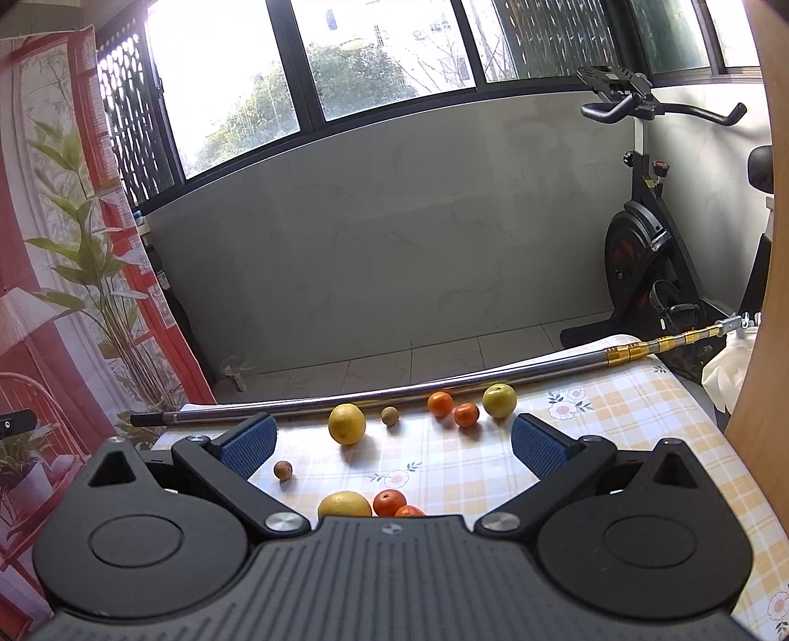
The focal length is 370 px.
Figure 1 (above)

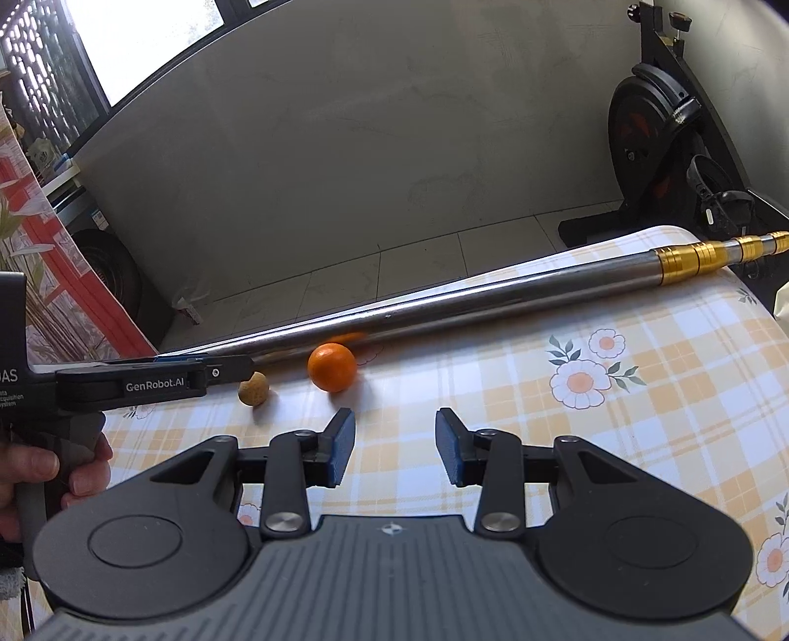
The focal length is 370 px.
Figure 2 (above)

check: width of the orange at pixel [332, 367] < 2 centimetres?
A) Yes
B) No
B
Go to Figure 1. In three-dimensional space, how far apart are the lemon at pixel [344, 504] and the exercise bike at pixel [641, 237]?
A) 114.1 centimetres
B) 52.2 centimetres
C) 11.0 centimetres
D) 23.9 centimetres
A
